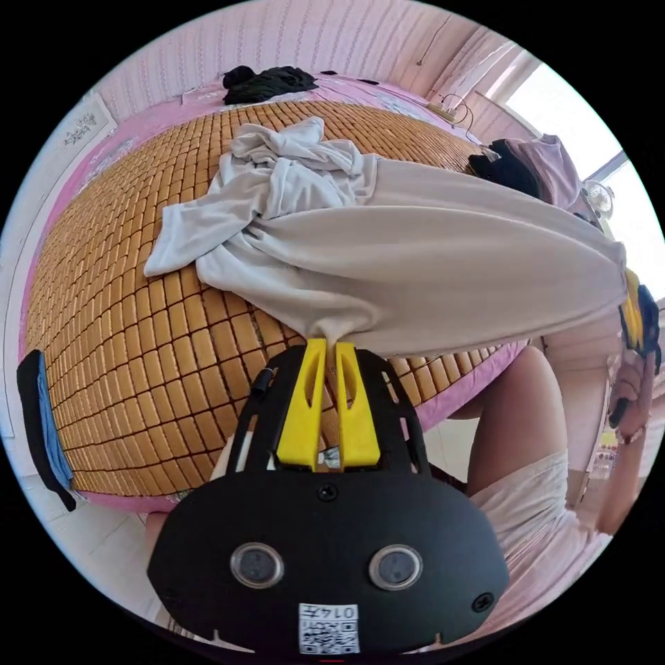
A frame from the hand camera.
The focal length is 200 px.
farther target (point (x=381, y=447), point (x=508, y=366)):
Point (x=508, y=366).
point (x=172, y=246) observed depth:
19.8 cm.
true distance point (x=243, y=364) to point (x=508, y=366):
54.5 cm.
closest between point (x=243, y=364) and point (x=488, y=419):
Point (x=243, y=364).
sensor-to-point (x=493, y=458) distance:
26.7 cm.
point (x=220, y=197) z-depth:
21.9 cm.
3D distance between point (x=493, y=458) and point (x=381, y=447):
41.0 cm.
